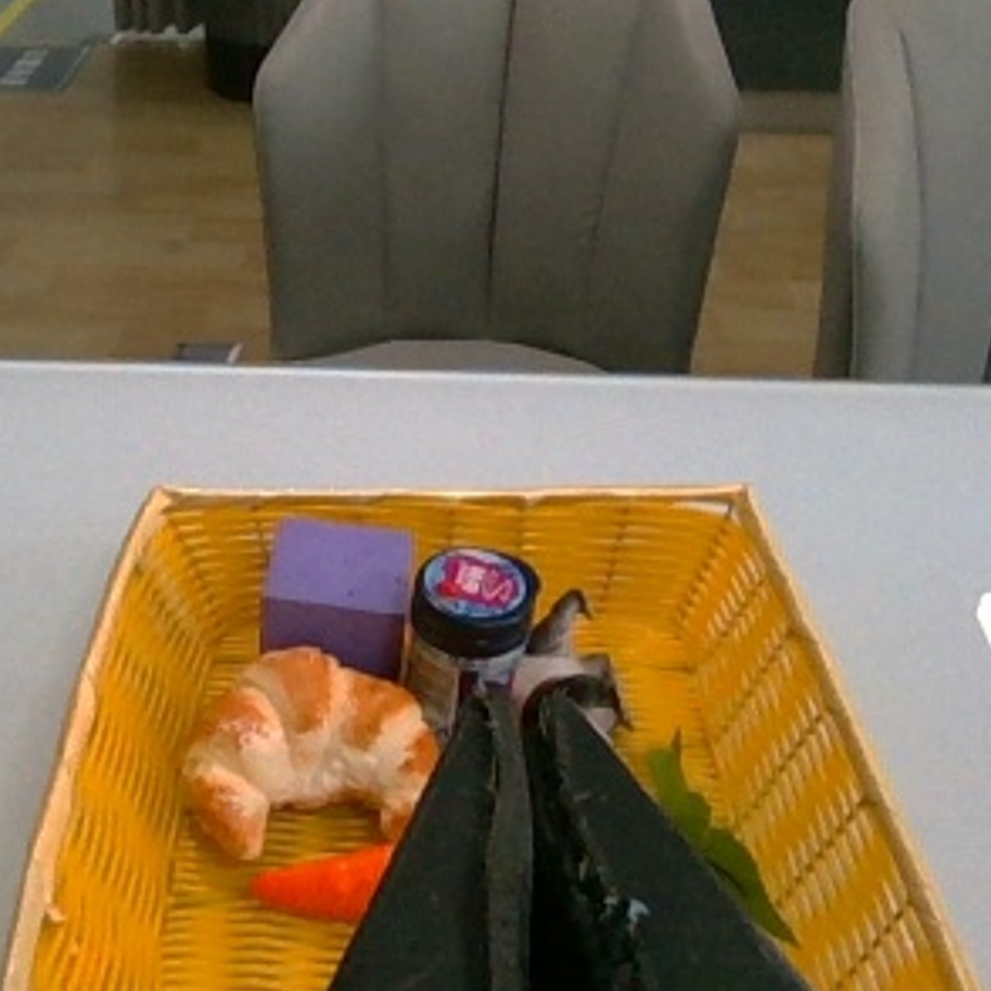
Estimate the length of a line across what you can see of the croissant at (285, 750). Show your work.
True size ≈ 9.1 cm
Edges: (184, 765), (424, 731)
Apparent size = √((424 - 184)² + (765 - 731)²) = 242 px
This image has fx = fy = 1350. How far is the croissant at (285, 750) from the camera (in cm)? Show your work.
Distance = focal length · true size / apparent size = 1350 · 9.1 / 242 = 50.8 cm
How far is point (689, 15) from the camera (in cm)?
108.4
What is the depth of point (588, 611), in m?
0.618
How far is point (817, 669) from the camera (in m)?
0.513
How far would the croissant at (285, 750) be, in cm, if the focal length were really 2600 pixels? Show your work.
Distance = focal length · true size / apparent size = 2600 · 9.1 / 242 = 97.8 cm
